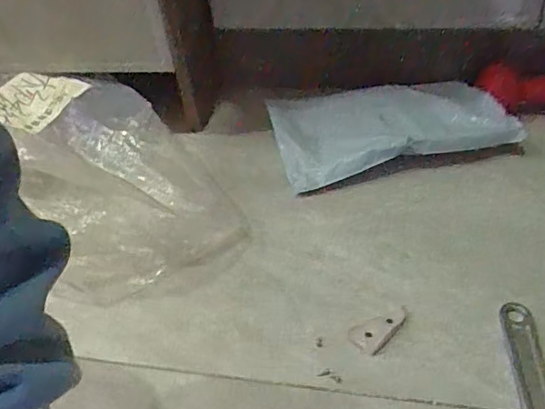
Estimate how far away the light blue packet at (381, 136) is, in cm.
68.7
